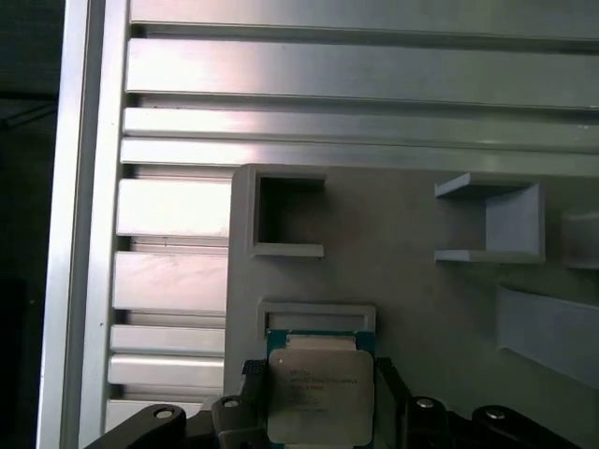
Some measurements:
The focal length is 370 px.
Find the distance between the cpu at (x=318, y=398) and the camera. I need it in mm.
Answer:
about 150 mm
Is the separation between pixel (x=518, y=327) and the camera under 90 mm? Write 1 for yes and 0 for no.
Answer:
0
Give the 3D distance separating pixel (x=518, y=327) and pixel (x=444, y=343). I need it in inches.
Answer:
about 1.4 in
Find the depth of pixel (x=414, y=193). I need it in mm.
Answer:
about 196 mm
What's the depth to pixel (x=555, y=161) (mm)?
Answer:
about 203 mm
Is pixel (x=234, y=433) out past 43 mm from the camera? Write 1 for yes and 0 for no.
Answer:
1
